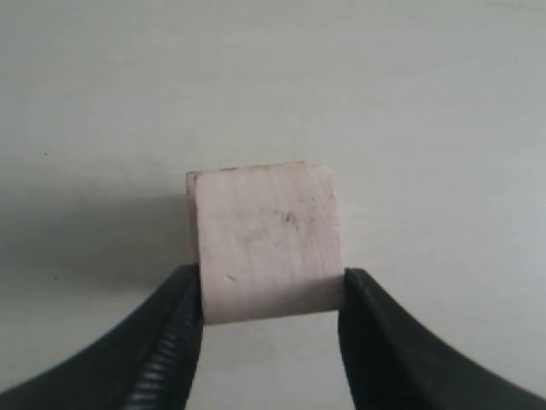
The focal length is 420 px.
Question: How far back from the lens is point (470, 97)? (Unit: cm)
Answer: Close to 38.2 cm.

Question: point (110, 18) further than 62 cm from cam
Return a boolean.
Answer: False

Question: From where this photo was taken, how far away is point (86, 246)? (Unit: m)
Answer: About 0.332 m from the camera.

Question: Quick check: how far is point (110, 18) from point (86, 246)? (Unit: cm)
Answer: They're about 19.5 cm apart.

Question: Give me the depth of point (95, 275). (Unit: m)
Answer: Around 0.329 m.

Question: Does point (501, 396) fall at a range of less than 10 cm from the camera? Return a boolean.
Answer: True

